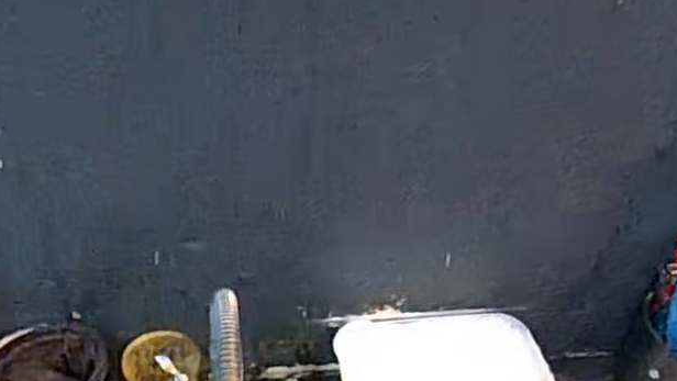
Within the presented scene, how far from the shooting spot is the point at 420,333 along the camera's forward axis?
2.416ft

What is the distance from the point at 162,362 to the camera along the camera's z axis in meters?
0.720

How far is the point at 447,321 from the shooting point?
0.748 metres

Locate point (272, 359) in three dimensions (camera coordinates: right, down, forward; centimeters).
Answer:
(-7.1, 18.1, 76.5)

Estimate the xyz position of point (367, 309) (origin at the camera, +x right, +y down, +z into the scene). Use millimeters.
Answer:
(29, 122, 739)

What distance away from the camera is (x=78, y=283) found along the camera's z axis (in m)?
0.666

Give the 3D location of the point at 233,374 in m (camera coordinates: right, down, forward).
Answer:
(-0.059, 0.104, 0.404)

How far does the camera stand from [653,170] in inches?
27.69

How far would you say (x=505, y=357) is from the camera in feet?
2.336

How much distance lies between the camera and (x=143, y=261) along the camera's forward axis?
67.5 centimetres

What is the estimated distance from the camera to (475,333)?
2.414ft

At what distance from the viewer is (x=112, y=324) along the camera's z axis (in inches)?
27.50
